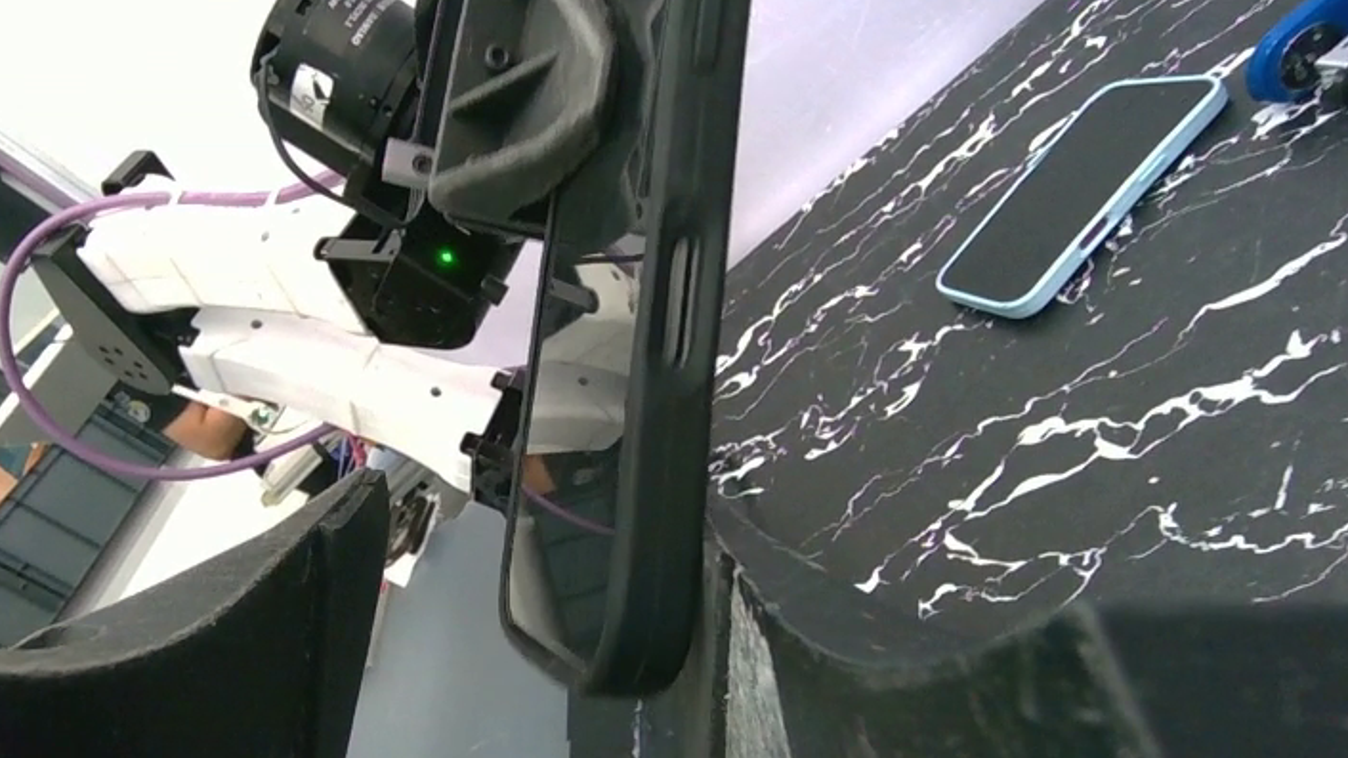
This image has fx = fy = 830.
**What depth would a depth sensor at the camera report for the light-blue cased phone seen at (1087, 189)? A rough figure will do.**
About 42 centimetres.

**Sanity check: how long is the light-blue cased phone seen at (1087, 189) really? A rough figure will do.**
About 16 centimetres.

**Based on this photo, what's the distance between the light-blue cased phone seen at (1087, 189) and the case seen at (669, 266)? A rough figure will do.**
About 42 centimetres.

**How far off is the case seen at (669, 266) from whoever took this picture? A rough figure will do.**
About 11 centimetres.

